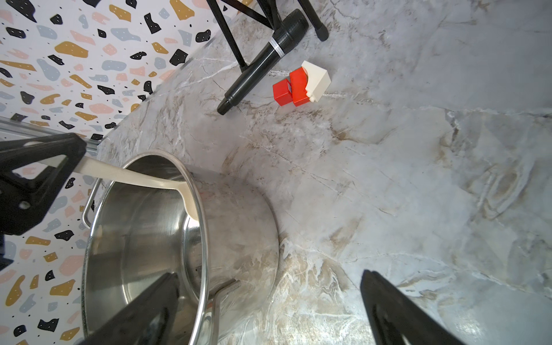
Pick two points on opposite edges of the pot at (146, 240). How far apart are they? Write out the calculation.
Real size ≈ 28.7 cm
Edge pixels: (87, 243), (278, 251)
Size in pixels = √((278 - 87)² + (251 - 243)²) = 191 px
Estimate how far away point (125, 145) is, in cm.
64.1
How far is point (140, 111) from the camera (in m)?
0.634
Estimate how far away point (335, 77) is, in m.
0.320
